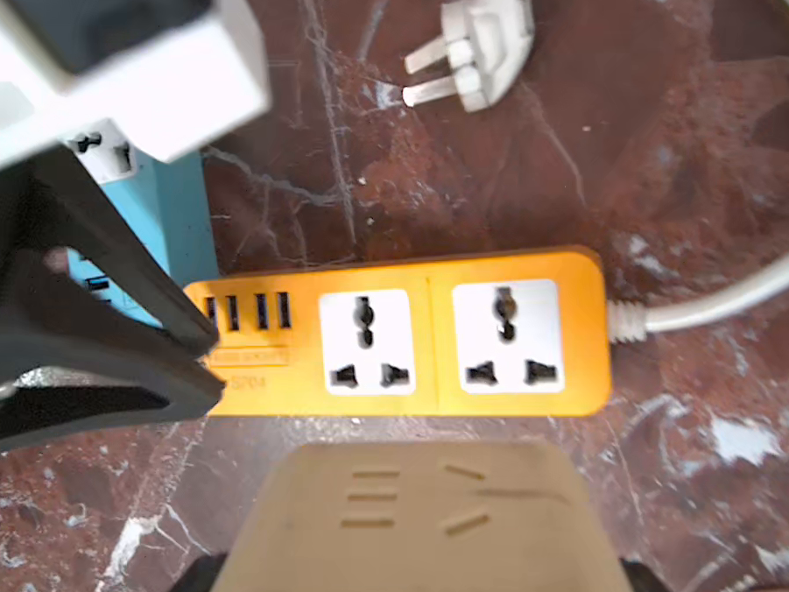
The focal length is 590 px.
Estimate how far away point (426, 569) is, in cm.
7.8
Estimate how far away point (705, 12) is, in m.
0.200
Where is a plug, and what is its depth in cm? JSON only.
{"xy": [484, 43], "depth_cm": 19.2}
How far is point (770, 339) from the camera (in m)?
0.199
